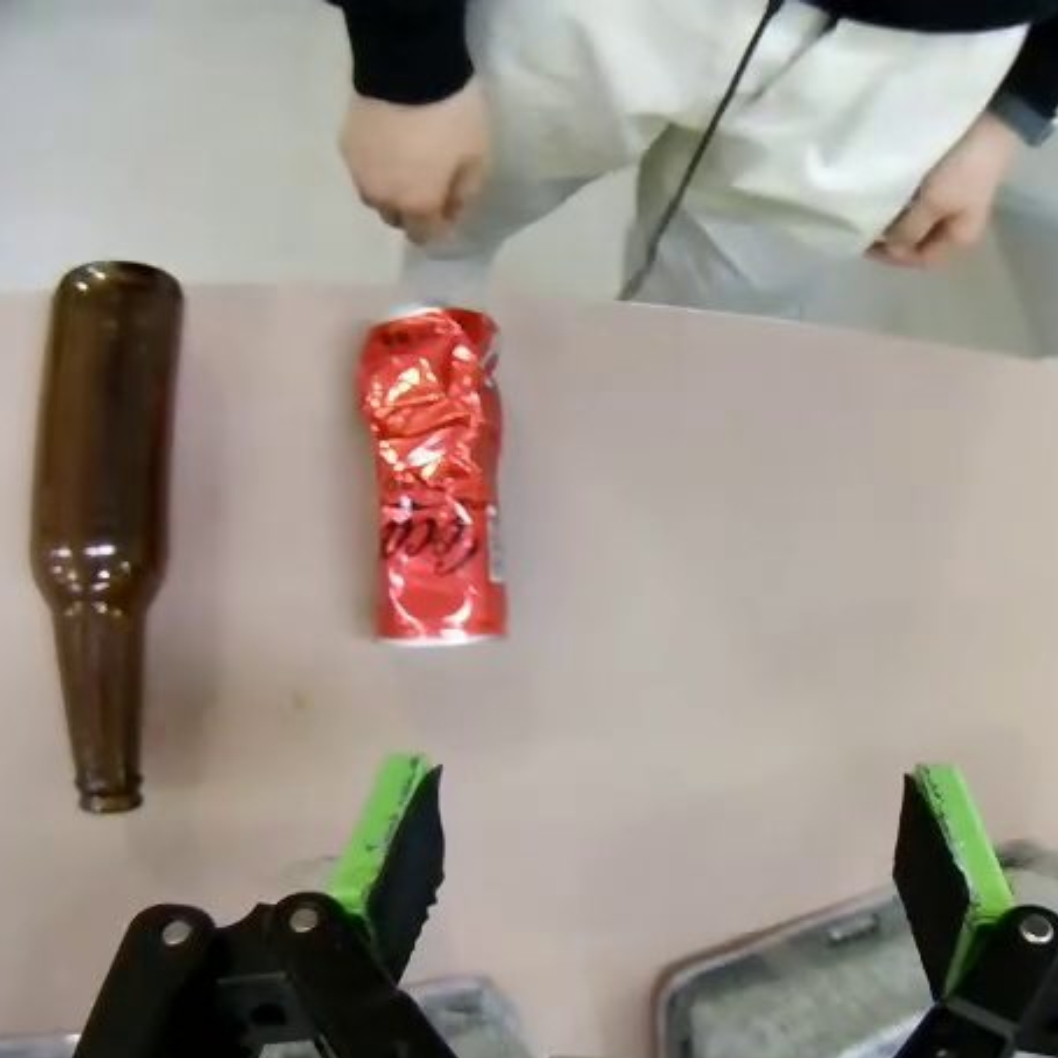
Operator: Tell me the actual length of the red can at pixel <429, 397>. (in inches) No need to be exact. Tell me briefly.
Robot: Tip to tip, the red can at pixel <429, 397> measures about 5 inches.
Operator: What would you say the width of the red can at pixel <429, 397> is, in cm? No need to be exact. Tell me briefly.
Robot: The red can at pixel <429, 397> has a width of 4 centimeters.
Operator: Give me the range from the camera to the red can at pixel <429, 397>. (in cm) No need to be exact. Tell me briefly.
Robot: Along the camera's viewing axis, the red can at pixel <429, 397> is 30 centimeters out.
